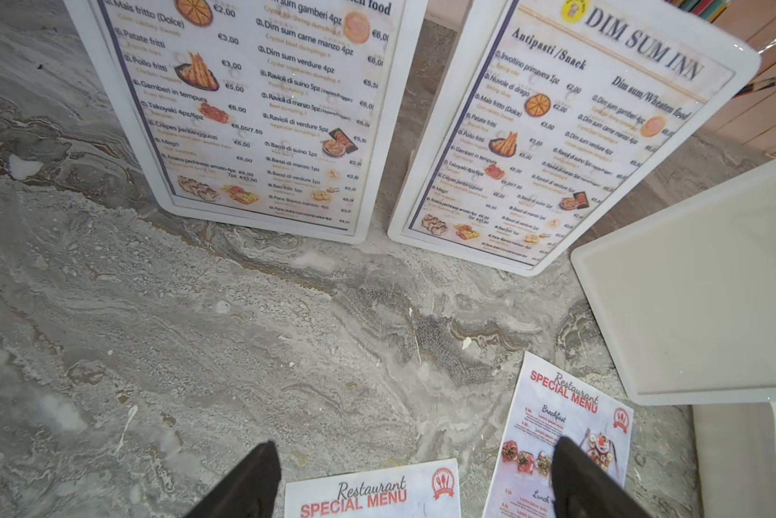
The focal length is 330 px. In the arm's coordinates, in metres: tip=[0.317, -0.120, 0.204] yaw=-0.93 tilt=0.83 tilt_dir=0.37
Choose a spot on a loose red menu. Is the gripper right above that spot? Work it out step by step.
Loose red menu: pixel (374, 505)
Going straight down, the gripper lands at: (348, 408)
Gap right in the picture ≈ 0.025 m
Gap up in the picture ≈ -0.066 m
Picture right, in the arm's axes = (cos(yaw), sin(yaw)) = (cos(-0.93), sin(-0.93)) = (0.598, -0.802)
Picture up, in the arm's axes = (-sin(yaw), cos(yaw)) = (0.802, 0.598)
Move = gap right · picture right + gap up · picture up = 0.025 · (0.598, -0.802) + (-0.066) · (0.802, 0.598) = (-0.038, -0.060) m
New position = tip + move = (0.317, -0.120) + (-0.038, -0.060) = (0.279, -0.180) m
Distance to move = √((-0.038)² + (-0.060)²) = 0.071 m
Lined up (within 0.02 m)? 0.071 ≥ 0.02, so no
